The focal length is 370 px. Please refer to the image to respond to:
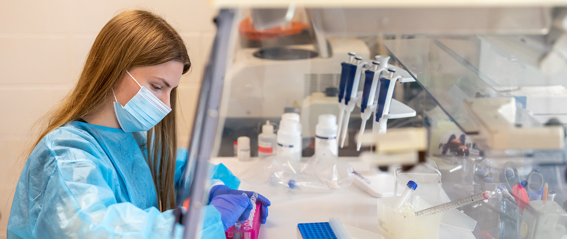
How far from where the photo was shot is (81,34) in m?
1.69

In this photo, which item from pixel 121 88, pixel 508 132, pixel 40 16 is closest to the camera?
pixel 508 132

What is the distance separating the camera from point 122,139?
1.04 metres

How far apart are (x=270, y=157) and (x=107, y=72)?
2.11 ft

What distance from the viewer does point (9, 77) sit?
172cm

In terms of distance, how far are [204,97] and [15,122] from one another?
1691 millimetres

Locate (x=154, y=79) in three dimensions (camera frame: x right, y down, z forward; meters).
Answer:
(-0.33, -0.10, 0.95)

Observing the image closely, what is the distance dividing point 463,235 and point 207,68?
77 cm

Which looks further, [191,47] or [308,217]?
[191,47]

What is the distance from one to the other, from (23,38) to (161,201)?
112 cm

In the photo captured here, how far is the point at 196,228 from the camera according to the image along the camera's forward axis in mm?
527

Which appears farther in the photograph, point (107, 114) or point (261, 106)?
point (261, 106)

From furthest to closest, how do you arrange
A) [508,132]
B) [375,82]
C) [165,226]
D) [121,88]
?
[375,82] > [121,88] > [165,226] > [508,132]

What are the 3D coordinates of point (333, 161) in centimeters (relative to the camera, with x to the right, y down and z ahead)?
(18, 15, 132)

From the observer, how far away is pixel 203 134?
522 mm

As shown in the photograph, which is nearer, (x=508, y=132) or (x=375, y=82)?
(x=508, y=132)

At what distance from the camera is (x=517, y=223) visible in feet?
2.64

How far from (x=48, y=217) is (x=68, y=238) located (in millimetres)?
67

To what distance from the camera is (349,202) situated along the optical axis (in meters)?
1.19

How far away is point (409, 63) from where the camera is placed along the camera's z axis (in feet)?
3.20

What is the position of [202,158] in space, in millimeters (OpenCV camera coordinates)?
(-113, 54, 519)

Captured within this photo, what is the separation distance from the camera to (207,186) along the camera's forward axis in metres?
0.56

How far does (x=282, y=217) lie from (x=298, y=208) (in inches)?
3.0
